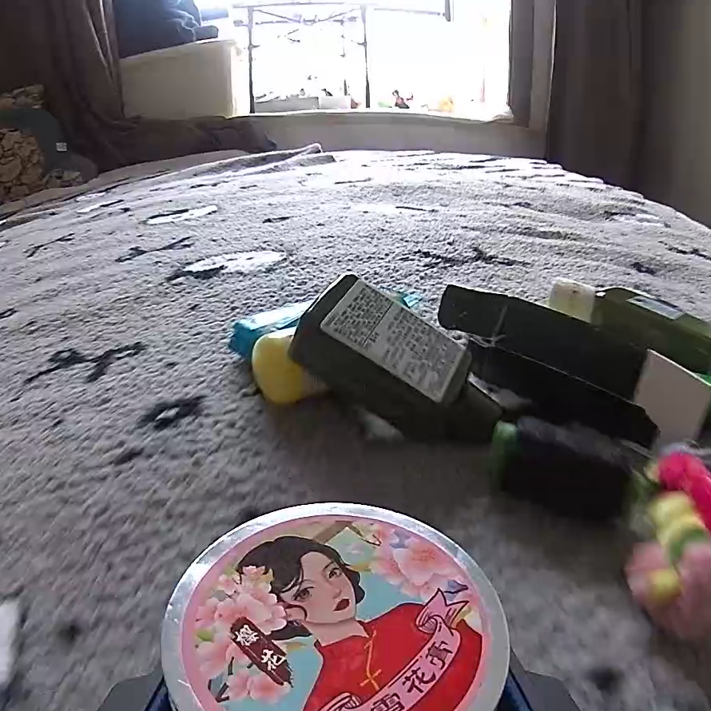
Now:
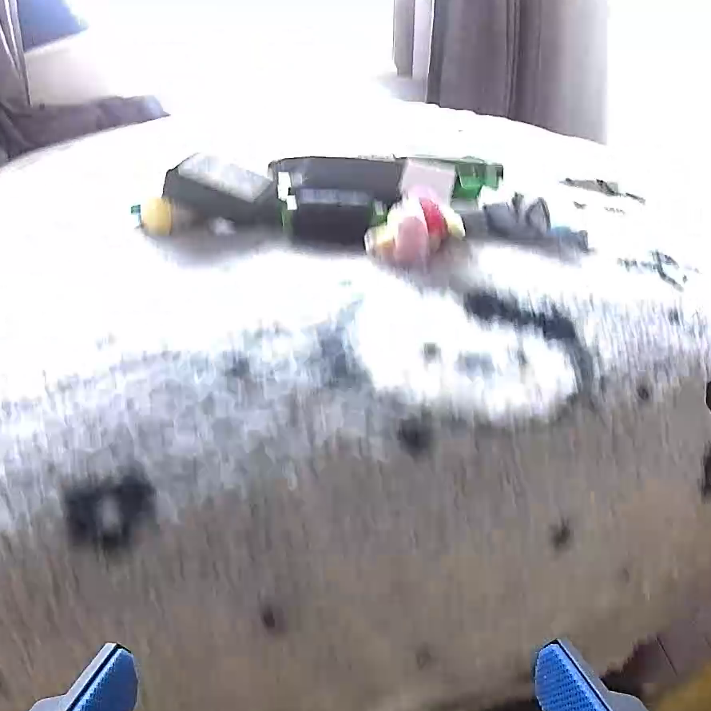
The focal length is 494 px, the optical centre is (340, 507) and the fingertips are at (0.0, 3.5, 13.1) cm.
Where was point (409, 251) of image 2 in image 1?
[700, 619]
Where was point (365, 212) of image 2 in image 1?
[615, 478]
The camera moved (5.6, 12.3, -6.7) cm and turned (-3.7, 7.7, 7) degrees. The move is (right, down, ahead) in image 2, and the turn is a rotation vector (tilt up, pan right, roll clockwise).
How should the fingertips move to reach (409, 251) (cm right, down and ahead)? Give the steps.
In image 1: (700, 619)
Lens distortion: too large to triangulate
Estimated depth: about 19.3 cm
Right of the camera: about 3.0 cm
Down from the camera: about -11.1 cm
Offset = (right, down, depth) - fingertips = (3.0, -11.1, 19.3) - (0.0, 3.5, 13.1) = (3.0, -14.6, 6.2) cm
Between the fingers? no
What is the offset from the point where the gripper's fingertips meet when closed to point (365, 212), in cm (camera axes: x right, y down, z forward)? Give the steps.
In image 1: (615, 478)
Lens distortion: too large to triangulate
Estimated depth: about 21.9 cm
Right of the camera: about 1.3 cm
Down from the camera: about -15.0 cm
Offset = (right, down, depth) - fingertips = (1.3, -15.0, 21.9) - (0.0, 3.5, 13.1) = (1.3, -18.5, 8.8) cm
Between the fingers? no
